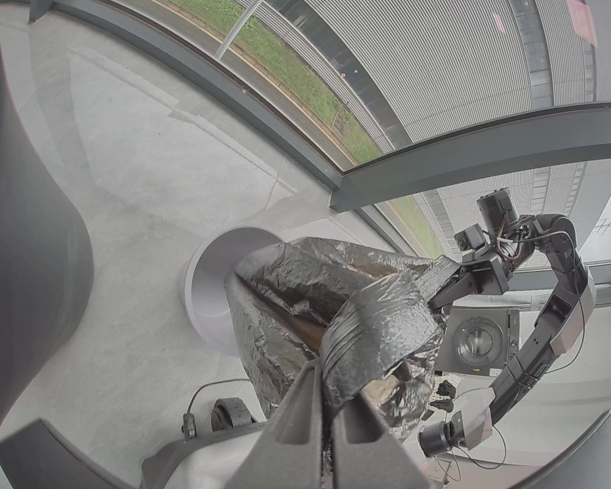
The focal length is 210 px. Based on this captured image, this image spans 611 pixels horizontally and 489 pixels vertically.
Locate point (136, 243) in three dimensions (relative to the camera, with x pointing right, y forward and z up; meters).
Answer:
(-0.388, 0.403, 0.007)

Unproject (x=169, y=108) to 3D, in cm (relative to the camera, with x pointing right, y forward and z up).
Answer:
(-39.4, 47.6, 39.0)

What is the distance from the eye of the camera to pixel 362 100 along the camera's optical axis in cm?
55.8

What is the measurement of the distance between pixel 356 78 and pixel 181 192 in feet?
1.88

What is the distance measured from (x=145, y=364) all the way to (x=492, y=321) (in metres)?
2.12

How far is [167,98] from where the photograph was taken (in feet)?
1.54

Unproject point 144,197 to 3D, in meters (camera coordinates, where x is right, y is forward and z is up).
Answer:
(-0.388, 0.425, 0.115)

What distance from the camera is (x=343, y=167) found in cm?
84.3

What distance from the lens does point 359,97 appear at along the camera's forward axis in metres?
0.55

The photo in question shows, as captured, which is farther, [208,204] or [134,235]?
[208,204]

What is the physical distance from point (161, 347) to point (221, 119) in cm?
66.2

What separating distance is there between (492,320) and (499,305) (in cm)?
14.5

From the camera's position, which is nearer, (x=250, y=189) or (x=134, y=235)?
(x=134, y=235)

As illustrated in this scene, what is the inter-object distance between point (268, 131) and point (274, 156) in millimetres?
91

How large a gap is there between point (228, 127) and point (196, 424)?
2.834ft

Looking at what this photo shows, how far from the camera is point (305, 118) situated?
663mm

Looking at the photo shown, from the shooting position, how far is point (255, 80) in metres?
0.56

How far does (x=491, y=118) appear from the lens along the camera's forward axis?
1.399 feet

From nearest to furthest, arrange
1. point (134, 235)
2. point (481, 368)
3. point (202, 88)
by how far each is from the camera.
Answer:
point (134, 235)
point (202, 88)
point (481, 368)

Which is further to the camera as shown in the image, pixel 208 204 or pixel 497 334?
pixel 497 334

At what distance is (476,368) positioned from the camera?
117.7cm

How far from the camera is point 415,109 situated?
1.713 feet

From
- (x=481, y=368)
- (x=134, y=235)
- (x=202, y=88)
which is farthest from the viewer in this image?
(x=481, y=368)
